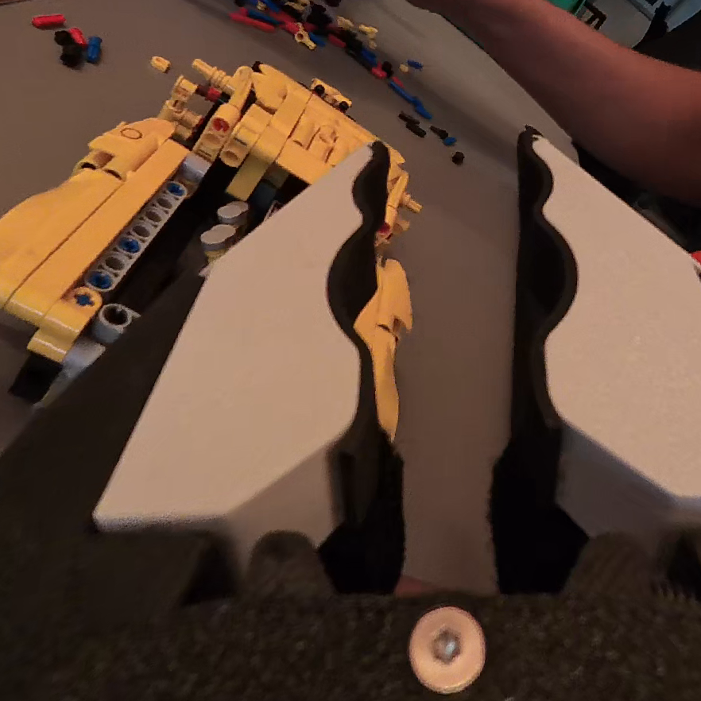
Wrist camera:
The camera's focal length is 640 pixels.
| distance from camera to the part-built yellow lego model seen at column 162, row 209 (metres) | 0.20 |
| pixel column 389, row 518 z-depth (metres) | 0.24 |
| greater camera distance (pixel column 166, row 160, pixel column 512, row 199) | pixel column 512, row 199 |
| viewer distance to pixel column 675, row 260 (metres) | 0.09 |
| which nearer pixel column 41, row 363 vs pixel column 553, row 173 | pixel column 553, row 173 |
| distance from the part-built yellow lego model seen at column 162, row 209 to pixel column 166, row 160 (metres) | 0.02 |
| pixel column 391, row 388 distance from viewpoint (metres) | 0.21 |
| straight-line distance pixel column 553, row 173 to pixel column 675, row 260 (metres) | 0.03 |
